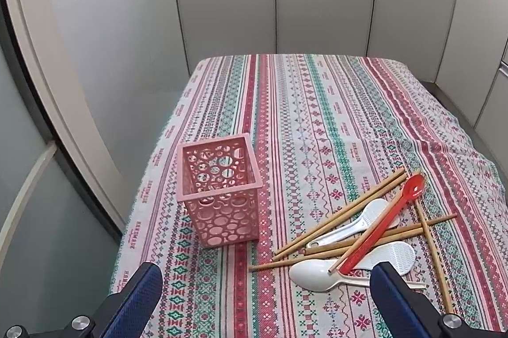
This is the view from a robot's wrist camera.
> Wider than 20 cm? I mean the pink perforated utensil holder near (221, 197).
no
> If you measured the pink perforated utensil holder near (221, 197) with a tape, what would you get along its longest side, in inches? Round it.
Estimated 5 in.
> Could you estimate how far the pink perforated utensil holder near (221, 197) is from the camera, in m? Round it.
The camera is 0.24 m from the pink perforated utensil holder near (221, 197).
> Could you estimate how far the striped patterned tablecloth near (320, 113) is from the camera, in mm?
Close to 493 mm.
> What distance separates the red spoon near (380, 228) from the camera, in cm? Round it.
It's about 31 cm away.
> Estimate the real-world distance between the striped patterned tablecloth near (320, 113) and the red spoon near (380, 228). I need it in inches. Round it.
About 11 in, straight-line.
